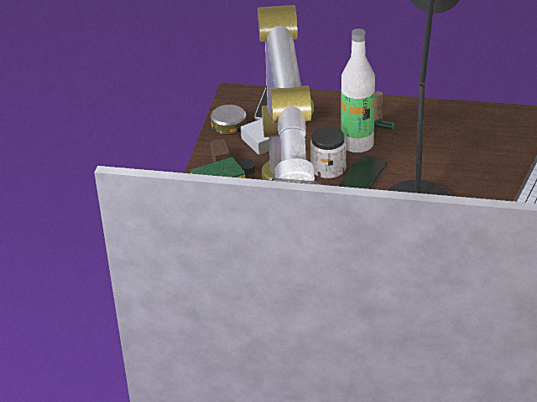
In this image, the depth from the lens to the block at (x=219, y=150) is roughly 9.3 feet.
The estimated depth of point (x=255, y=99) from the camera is 10.1 feet.
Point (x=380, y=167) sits 9.3 feet from the camera.
